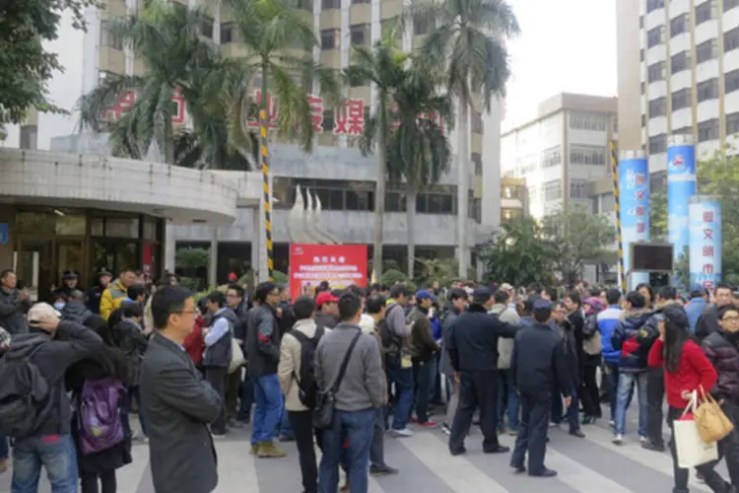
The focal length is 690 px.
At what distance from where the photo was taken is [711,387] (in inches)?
215

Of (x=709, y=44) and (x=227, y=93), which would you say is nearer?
(x=227, y=93)

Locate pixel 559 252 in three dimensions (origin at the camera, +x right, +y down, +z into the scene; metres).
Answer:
(9.84, 0.33, 35.97)

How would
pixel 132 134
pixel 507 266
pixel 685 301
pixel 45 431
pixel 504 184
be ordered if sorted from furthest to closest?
pixel 504 184 > pixel 507 266 > pixel 132 134 > pixel 685 301 > pixel 45 431

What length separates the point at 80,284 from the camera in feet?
49.0

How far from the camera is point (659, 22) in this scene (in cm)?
5184

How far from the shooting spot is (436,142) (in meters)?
30.0

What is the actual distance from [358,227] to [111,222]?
2122 centimetres

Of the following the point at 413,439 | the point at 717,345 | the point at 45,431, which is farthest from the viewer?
the point at 413,439

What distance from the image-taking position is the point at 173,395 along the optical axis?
3287 millimetres

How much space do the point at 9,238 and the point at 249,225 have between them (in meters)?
21.8

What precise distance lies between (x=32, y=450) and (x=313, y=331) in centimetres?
228

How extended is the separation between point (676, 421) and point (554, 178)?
62381 millimetres

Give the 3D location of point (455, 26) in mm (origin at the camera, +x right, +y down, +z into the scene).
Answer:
(3231, -8253, 25984)

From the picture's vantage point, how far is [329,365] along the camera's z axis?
507cm

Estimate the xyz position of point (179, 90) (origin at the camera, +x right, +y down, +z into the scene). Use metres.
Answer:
(-7.09, -5.84, 25.92)

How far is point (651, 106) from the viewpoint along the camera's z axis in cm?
5253

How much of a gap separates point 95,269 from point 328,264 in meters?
5.89

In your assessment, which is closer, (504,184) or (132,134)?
(132,134)

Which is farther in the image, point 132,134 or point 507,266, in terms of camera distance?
point 507,266

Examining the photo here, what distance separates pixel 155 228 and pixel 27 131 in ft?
71.8

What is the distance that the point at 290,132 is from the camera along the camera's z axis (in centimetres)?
2084

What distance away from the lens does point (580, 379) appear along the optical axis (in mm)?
8742
